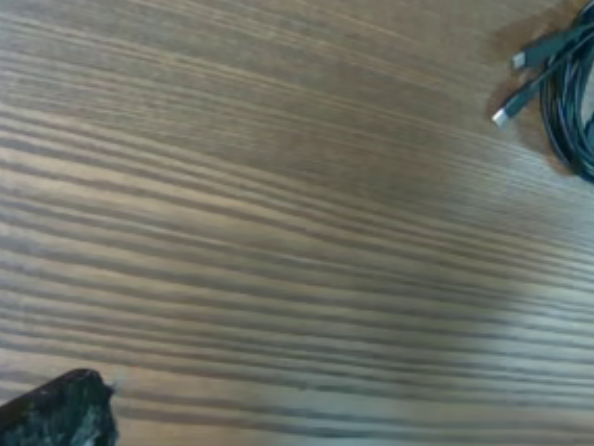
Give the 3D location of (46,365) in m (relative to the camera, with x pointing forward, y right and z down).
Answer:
(0.294, -0.095, 0.055)

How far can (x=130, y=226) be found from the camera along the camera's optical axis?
29.0 centimetres

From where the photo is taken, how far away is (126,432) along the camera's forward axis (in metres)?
0.311

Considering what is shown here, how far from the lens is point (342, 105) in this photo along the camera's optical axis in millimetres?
303

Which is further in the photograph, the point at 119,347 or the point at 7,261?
the point at 119,347

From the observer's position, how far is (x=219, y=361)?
0.315m

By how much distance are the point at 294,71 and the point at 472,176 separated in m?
0.105

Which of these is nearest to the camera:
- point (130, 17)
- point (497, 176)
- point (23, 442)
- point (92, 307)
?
point (23, 442)

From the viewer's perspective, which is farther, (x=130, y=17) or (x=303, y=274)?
(x=303, y=274)

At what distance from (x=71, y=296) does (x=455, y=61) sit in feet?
0.635

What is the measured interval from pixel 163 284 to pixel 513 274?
0.585ft

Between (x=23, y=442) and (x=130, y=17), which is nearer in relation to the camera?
(x=23, y=442)

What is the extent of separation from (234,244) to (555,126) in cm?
17.4

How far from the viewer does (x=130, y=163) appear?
0.283 m

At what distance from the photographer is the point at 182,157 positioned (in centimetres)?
28.8

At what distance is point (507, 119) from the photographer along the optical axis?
33.0cm

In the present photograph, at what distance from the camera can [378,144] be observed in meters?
0.312

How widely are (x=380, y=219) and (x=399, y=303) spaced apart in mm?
45

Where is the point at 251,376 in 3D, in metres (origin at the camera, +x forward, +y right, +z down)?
(0.322, -0.019, 0.069)

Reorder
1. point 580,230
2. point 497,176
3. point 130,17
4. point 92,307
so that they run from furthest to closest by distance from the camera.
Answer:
point 580,230, point 497,176, point 92,307, point 130,17

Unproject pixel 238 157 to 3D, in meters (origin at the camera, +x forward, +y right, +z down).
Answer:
(0.295, -0.023, -0.028)

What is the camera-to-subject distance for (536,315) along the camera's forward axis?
14.44 inches

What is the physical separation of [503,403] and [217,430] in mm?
158
